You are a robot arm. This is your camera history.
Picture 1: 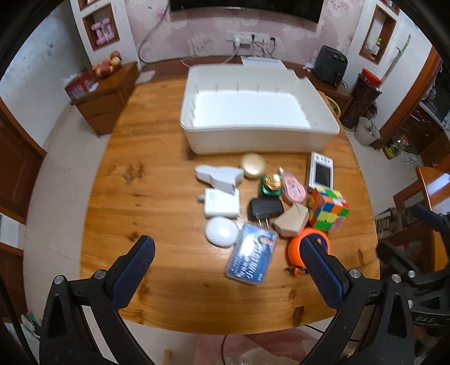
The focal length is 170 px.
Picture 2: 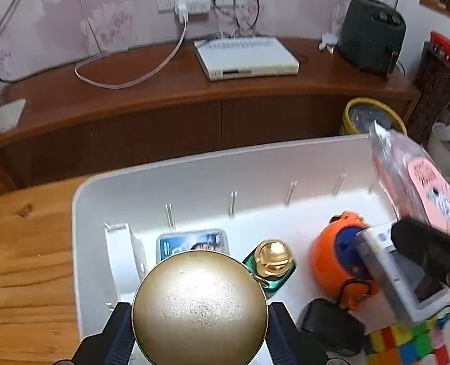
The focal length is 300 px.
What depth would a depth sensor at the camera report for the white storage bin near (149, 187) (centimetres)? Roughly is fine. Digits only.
22
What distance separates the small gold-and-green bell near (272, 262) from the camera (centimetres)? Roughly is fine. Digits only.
21
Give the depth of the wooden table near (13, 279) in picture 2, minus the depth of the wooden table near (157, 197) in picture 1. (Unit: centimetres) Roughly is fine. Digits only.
-7
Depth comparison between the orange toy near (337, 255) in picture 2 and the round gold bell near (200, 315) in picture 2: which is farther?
orange toy
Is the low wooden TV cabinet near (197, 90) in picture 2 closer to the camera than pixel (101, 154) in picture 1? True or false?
true
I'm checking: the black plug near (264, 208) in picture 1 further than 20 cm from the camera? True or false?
true
